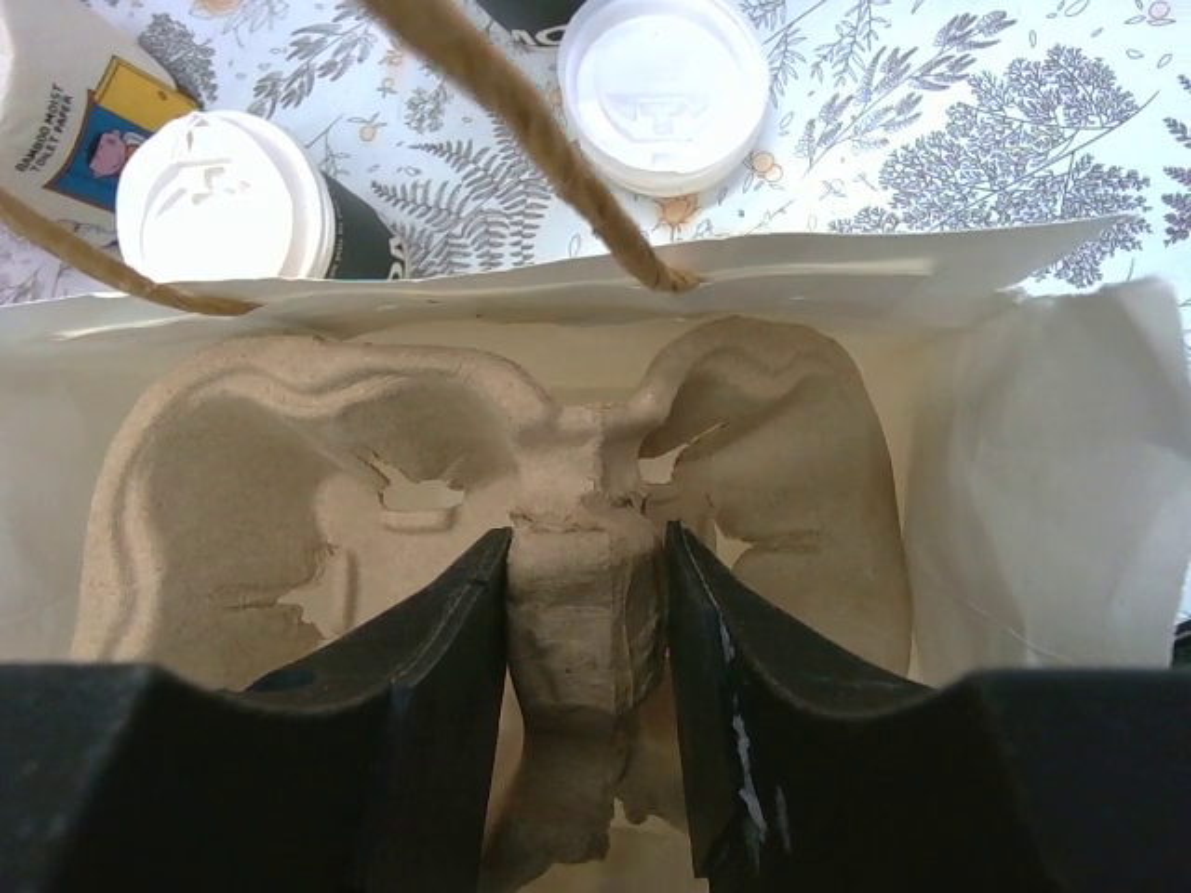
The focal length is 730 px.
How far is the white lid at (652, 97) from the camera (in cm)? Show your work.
Real size ≈ 9.3 cm
Opposite edges: (562, 97), (767, 97)
Apparent size = 767 − 562 = 205 px
Depth = focal length × real size / apparent size = 730 × 9.3 / 205 = 33.1 cm
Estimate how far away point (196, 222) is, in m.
0.28
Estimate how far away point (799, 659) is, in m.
0.08
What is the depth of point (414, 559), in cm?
17.5
